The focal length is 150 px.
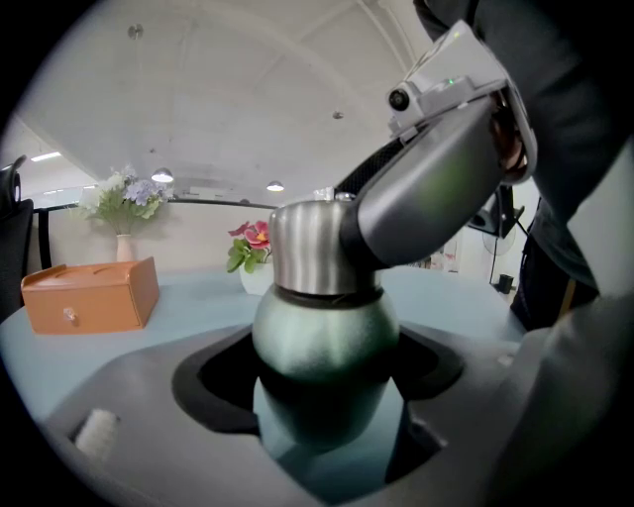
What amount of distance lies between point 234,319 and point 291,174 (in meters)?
4.971

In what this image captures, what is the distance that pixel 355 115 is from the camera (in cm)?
243.1

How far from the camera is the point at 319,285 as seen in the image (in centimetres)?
6.6

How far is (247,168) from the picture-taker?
12.645ft

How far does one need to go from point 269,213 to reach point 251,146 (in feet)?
12.111

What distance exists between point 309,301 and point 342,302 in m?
0.015

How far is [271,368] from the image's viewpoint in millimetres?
70

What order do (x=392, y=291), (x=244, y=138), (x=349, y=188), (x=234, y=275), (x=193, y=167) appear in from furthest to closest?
(x=193, y=167) → (x=244, y=138) → (x=234, y=275) → (x=392, y=291) → (x=349, y=188)

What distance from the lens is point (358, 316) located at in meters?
0.067

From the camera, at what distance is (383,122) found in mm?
2542

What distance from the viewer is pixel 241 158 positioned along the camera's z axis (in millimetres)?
3424

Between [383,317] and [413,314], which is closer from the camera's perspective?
[383,317]

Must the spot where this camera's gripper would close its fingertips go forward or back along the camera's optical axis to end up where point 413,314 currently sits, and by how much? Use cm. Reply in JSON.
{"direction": "forward", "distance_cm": 10.9}

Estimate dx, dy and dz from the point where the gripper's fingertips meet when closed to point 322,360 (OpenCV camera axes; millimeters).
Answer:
(-6, -1, -48)

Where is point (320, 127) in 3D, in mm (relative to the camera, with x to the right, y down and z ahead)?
(27, -2762, 2748)

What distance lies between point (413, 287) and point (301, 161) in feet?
14.663

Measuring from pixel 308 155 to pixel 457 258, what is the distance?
13.570 ft

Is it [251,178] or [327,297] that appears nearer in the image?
[327,297]

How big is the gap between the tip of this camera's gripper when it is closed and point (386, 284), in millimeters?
323

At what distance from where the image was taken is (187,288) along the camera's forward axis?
0.277m

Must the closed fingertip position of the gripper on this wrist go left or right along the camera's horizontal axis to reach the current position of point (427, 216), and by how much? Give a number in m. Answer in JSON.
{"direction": "right", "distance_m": 0.017}

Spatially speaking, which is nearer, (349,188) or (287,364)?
(287,364)

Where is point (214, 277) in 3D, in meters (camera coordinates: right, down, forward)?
(-0.302, 0.076, 0.375)

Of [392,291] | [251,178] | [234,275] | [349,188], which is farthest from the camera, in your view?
[251,178]

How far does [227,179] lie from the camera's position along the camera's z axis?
4.207m

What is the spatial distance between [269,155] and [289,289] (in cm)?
449.4

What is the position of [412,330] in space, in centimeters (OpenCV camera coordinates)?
(6.1, 5.1, 8.1)
